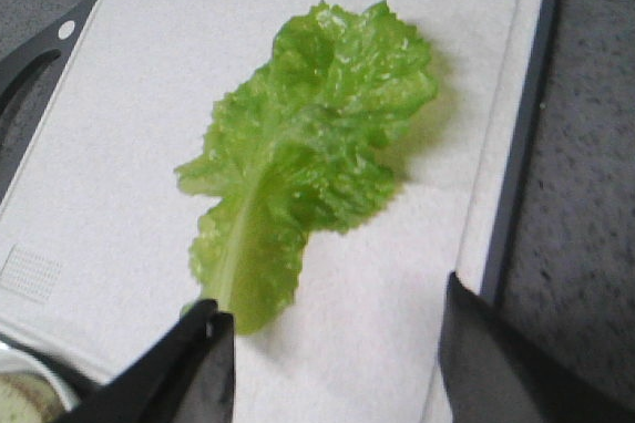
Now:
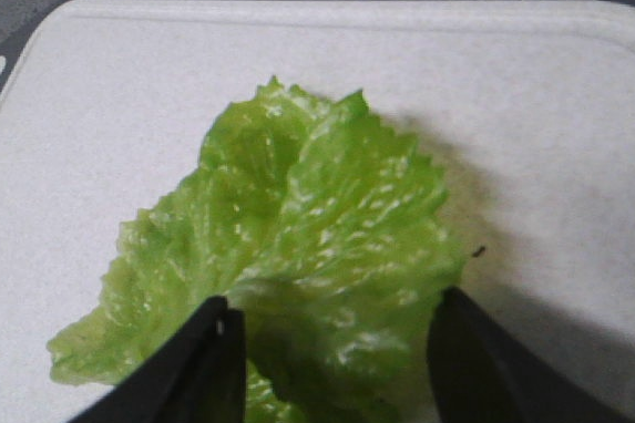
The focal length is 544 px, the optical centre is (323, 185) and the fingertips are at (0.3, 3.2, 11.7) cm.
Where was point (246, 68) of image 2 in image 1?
[269, 1]
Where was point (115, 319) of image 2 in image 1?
[213, 158]
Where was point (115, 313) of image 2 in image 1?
[213, 155]
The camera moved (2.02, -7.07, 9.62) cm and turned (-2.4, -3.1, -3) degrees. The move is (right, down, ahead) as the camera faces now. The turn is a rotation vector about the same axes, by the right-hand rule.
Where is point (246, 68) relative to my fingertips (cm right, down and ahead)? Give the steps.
In image 1: (269, 1)
Lens distortion: small
Corrected for the turn = (269, 1) rotated by (2.4, 3.1, 3) degrees = (308, -26)
Shift in y = -26 − 68 = -94 px
Pixels from centre = -26 − 185 = -211 px
Depth = (focal length × move down − pixels from centre × move ahead) ÷ shift = (544 × (-7.07) − (-211) × 9.62) ÷ (-94) = (-3846.08 − (-2029.82)) ÷ (-94) = -1816.26 ÷ (-94) = 19.3 cm
Right of the camera = (x − centre x) × depth ÷ focal length = (246 − 323) × 19.3 ÷ 544 = -2.7 cm
Down from the camera = (y − centre y) × depth ÷ focal length = (68 − 185) × 19.3 ÷ 544 = -4.2 cm
Offset = (right, down, depth) − fingertips = (-2.7, -4.2, 19.3) − (0.3, 3.2, 11.7) = (-3.0, -7.4, 7.6) cm
Between the fingers? no
